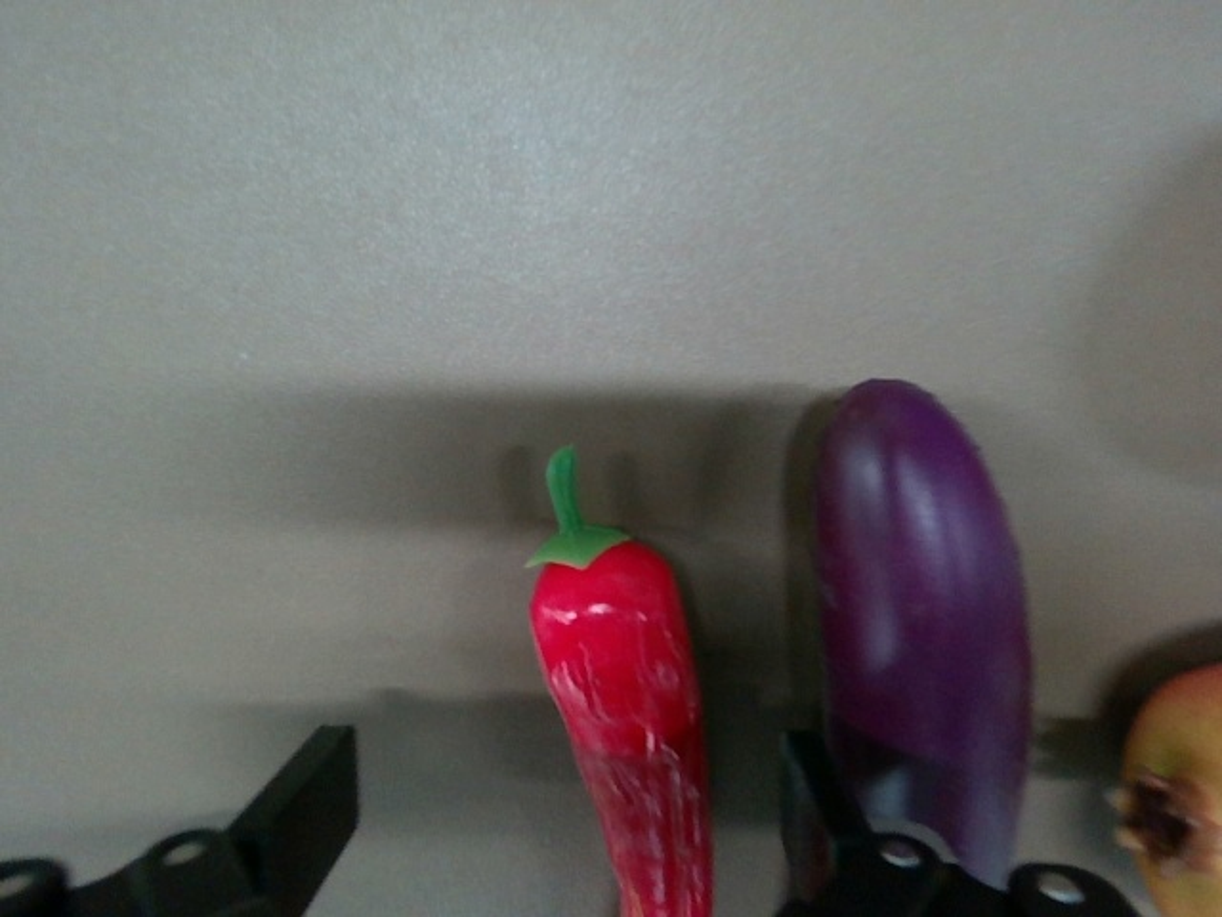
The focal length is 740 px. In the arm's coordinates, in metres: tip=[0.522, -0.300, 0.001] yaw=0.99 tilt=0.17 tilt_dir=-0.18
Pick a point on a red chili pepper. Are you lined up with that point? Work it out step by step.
Red chili pepper: pixel (621, 669)
Going straight down, the gripper lands at: (570, 746)
Gap right in the image ≈ 0.010 m
Gap up in the image ≈ 0.026 m
Image right, in the arm's axes = (cos(yaw), sin(yaw)) = (cos(0.99), sin(0.99)) = (0.549, 0.836)
Image up, in the arm's axes = (-sin(yaw), cos(yaw)) = (-0.836, 0.549)
Move = gap right × image right + gap up × image up = 0.010 × (0.549, 0.836) + 0.026 × (-0.836, 0.549) = (-0.016, 0.023) m
Target = tip + move = (0.522, -0.300) + (-0.016, 0.023) = (0.506, -0.277) m
Distance to move = √((-0.016)² + 0.023²) = 0.028 m
Lined up (within 0.02 m)? 0.028 ≥ 0.02, so no
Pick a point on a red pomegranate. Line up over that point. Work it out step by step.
Red pomegranate: pixel (1169, 791)
Going straight down, the gripper lands at: (570, 746)
Gap right in the image ≈ 0.121 m
Gap up in the image ≈ -0.003 m
Image right, in the arm's axes = (cos(yaw), sin(yaw)) = (cos(0.99), sin(0.99)) = (0.549, 0.836)
Image up, in the arm's axes = (-sin(yaw), cos(yaw)) = (-0.836, 0.549)
Move = gap right × image right + gap up × image up = 0.121 × (0.549, 0.836) + (-0.003) × (-0.836, 0.549) = (0.069, 0.100) m
Target = tip + move = (0.522, -0.300) + (0.069, 0.100) = (0.591, -0.200) m
Distance to move = √(0.069² + 0.100²) = 0.121 m
Lined up before moving (within 0.02 m)? 0.121 ≥ 0.02, so no
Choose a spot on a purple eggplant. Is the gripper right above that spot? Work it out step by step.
Purple eggplant: pixel (927, 633)
Going straight down, the gripper lands at: (570, 746)
Gap right in the image ≈ 0.065 m
Gap up in the image ≈ 0.037 m
Image right, in the arm's axes = (cos(yaw), sin(yaw)) = (cos(0.99), sin(0.99)) = (0.549, 0.836)
Image up, in the arm's axes = (-sin(yaw), cos(yaw)) = (-0.836, 0.549)
Move = gap right × image right + gap up × image up = 0.065 × (0.549, 0.836) + 0.037 × (-0.836, 0.549) = (0.005, 0.075) m
Target = tip + move = (0.522, -0.300) + (0.005, 0.075) = (0.527, -0.225) m
Distance to move = √(0.005² + 0.075²) = 0.075 m
Lined up (within 0.02 m)? 0.075 ≥ 0.02, so no
